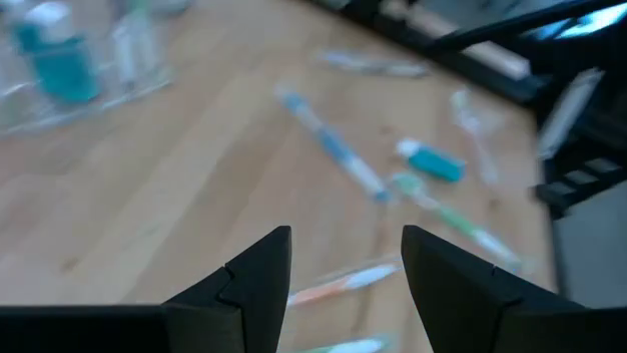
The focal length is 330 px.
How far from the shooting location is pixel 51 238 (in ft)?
0.849

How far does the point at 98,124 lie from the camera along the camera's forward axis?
0.326 metres

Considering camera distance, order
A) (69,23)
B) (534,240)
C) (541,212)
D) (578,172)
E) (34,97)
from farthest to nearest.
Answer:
(578,172) > (541,212) > (534,240) > (34,97) > (69,23)

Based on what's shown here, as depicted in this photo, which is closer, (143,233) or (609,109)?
(143,233)

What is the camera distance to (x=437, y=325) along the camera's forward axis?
8.1 cm

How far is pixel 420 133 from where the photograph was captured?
18.09 inches

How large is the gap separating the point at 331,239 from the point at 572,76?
500mm

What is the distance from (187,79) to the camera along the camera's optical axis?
1.287 feet

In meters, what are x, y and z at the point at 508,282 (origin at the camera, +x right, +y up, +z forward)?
(0.040, -0.022, 0.066)

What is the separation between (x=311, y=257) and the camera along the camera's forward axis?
0.312 meters

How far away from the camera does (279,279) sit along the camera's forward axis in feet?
0.283

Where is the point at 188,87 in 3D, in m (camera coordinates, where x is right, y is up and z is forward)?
(-0.148, 0.105, 0.386)

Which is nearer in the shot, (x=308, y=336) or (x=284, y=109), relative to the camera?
(x=308, y=336)

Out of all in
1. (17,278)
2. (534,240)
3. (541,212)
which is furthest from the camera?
(541,212)

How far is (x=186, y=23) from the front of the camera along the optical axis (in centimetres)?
44.7

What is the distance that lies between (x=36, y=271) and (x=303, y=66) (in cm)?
37.6

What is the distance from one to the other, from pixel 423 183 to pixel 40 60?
1.342ft

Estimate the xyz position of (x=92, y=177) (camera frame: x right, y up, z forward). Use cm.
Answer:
(-20.2, 0.0, 29.5)

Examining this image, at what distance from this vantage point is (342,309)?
29.2cm

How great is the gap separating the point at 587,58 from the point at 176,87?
1.976ft

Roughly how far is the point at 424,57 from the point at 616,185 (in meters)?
0.447

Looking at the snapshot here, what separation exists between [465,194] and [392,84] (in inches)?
7.89
